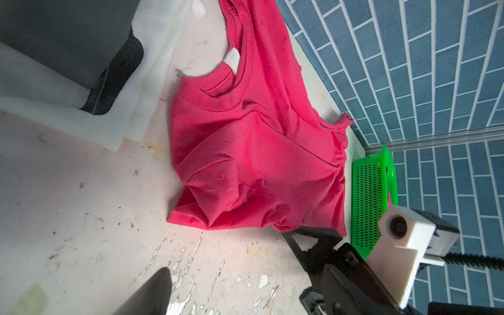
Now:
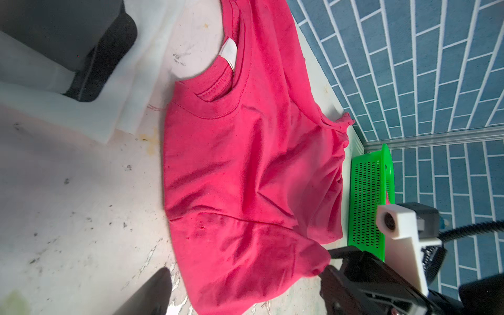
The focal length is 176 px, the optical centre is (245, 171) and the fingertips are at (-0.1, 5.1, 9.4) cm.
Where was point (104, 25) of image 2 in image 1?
[115, 48]
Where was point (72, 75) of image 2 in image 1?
[88, 92]
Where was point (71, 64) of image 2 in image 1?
[87, 83]
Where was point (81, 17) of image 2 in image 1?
[96, 43]
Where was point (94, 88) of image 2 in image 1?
[107, 103]
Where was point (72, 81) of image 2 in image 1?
[87, 97]
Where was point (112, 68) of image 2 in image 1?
[122, 84]
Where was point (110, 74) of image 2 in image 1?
[120, 90]
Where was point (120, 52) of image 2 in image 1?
[129, 70]
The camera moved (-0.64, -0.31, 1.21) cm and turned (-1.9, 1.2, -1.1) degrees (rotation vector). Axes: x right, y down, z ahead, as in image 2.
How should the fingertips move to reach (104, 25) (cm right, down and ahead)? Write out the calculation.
Same point in image 1: (115, 48)
Lens distortion: small
Corrected for the turn = (115, 48) rotated by (1.9, -1.2, 1.1) degrees = (108, 34)
Disparity in y = 34 − 25 = 9 px, too small to triangulate
Depth by eye ≈ 11.6 cm
Right of the camera ≈ -9.2 cm
Down from the camera ≈ -9.0 cm
Offset = (right, down, depth) − fingertips = (-9.2, -9.0, 11.6) − (-0.1, 5.1, 9.4) = (-9.1, -14.1, 2.2) cm
Would closing now pinch that exact spot? no
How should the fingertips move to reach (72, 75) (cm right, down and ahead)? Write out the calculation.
Same point in image 1: (88, 92)
Lens distortion: small
Corrected for the turn = (88, 92) rotated by (1.9, -1.2, 1.1) degrees = (80, 80)
Disparity in x = 80 − 72 = 8 px, too small to triangulate
Depth by eye ≈ 10.9 cm
Right of the camera ≈ -10.7 cm
Down from the camera ≈ -5.6 cm
Offset = (right, down, depth) − fingertips = (-10.7, -5.6, 10.9) − (-0.1, 5.1, 9.4) = (-10.6, -10.7, 1.5) cm
Would closing now pinch that exact spot? no
